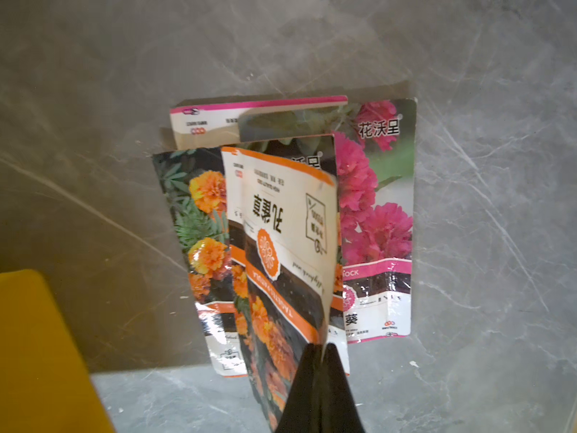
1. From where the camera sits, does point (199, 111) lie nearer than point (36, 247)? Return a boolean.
true
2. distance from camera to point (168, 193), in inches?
Somewhere near 6.5 in.
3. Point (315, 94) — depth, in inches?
About 6.1 in from the camera.
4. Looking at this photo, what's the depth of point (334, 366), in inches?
Its depth is about 3.1 in.
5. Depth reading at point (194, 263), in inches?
I'd say 7.2 in.
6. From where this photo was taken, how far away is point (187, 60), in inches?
Close to 6.1 in.
